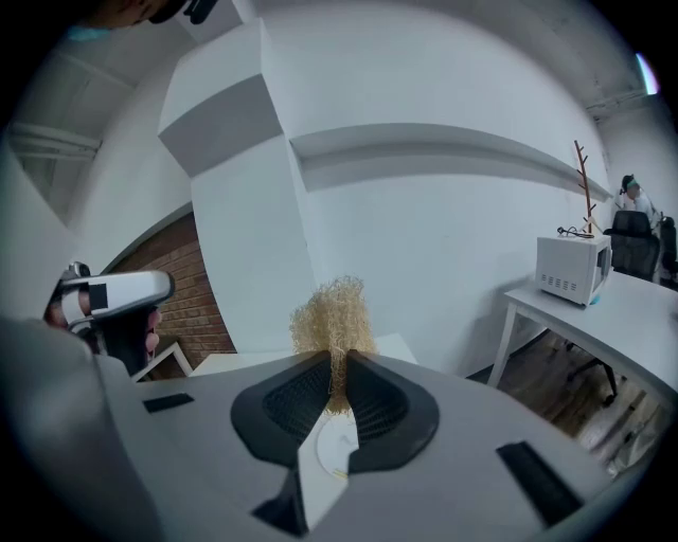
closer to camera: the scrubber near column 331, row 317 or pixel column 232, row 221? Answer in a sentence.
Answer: Of the two, the scrubber near column 331, row 317 and pixel column 232, row 221, the one nearest the camera is the scrubber near column 331, row 317.
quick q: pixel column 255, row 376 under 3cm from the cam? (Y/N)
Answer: N.
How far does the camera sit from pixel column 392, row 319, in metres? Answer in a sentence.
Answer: The camera is separated from pixel column 392, row 319 by 0.655m.
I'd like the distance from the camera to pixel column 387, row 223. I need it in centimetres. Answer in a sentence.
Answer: From the viewpoint of this photo, pixel column 387, row 223 is 57.4cm away.
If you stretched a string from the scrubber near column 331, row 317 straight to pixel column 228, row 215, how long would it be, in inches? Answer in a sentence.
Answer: Pixel column 228, row 215 lies at a distance from the scrubber near column 331, row 317 of about 20.0in.
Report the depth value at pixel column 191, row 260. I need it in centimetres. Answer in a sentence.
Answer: The distance from the camera to pixel column 191, row 260 is 60.9cm.
